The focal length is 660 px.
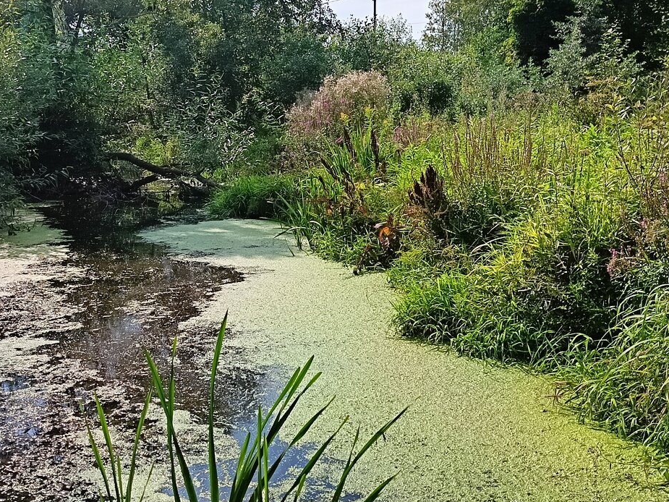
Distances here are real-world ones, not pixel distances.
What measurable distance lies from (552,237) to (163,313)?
219cm

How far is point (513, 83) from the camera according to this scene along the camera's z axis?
11.1 metres

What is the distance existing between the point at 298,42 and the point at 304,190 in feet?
20.3

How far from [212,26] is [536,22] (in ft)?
23.8

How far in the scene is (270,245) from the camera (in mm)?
5734

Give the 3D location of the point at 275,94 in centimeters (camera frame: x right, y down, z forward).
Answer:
(-105, -277, 1161)

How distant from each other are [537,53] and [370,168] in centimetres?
1091

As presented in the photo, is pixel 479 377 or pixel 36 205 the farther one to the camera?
pixel 36 205

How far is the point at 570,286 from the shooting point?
2.90 meters

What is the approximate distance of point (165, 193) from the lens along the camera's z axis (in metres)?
9.98

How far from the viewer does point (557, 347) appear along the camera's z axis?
295cm

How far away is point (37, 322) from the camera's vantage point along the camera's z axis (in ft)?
12.0

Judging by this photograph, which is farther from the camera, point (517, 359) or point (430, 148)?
point (430, 148)

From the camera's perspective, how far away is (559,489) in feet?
6.34

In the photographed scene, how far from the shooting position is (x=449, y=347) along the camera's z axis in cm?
320

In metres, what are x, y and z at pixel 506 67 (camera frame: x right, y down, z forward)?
(3.44, -3.66, 13.19)

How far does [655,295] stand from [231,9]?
11.1 m

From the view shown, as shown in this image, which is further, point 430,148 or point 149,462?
point 430,148

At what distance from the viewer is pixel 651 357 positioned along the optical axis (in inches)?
88.7

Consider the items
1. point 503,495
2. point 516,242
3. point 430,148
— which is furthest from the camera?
point 430,148

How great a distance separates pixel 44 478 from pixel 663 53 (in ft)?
44.8

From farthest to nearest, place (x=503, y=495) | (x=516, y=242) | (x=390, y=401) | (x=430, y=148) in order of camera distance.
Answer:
(x=430, y=148) > (x=516, y=242) > (x=390, y=401) > (x=503, y=495)

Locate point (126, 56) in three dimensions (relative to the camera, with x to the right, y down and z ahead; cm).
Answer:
(-316, -294, 993)
